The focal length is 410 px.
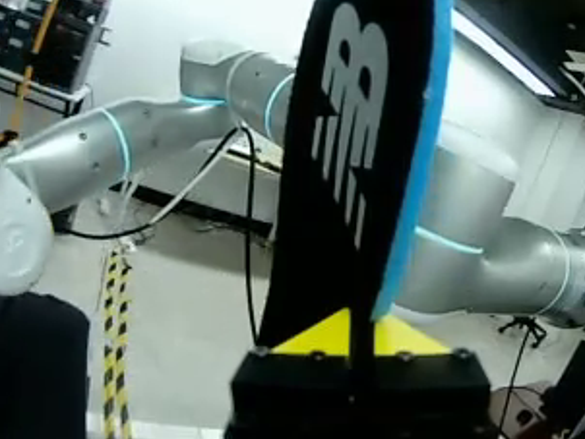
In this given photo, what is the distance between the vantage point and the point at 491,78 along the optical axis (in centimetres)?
379.1

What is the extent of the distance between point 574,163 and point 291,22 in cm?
370.7

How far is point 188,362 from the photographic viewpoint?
1823 millimetres

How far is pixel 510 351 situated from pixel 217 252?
271.1 centimetres

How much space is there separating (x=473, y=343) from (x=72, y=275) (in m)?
3.046

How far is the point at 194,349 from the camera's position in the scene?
1931mm

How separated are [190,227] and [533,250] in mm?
3027

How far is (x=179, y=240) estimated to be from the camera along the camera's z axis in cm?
292.2

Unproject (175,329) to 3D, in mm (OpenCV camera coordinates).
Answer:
(-614, 576, 2005)

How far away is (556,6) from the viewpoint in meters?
3.259

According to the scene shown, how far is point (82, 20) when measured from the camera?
7.214ft

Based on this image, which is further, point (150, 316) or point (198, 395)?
point (150, 316)

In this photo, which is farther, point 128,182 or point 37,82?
point 128,182

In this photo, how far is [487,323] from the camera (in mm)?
3659

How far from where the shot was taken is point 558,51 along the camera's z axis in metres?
3.490

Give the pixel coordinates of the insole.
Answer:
(349, 99)

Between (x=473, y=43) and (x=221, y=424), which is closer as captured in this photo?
(x=221, y=424)

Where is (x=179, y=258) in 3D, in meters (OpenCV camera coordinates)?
(-0.772, 0.273, 2.699)
